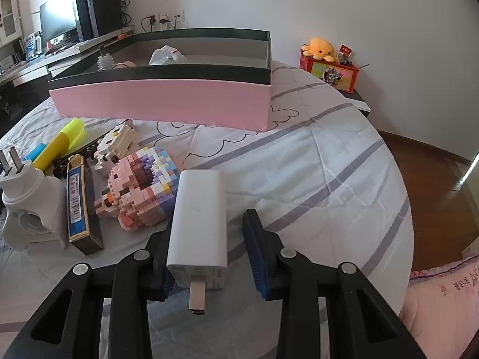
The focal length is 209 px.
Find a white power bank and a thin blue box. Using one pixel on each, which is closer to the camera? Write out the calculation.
White power bank: at (198, 220), depth ≈ 8.3 cm
Thin blue box: at (80, 202), depth ≈ 11.0 cm
Depths: 8.3 < 11.0
Answer: white power bank
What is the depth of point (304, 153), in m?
0.155
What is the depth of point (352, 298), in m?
0.044
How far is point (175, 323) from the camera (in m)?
0.075
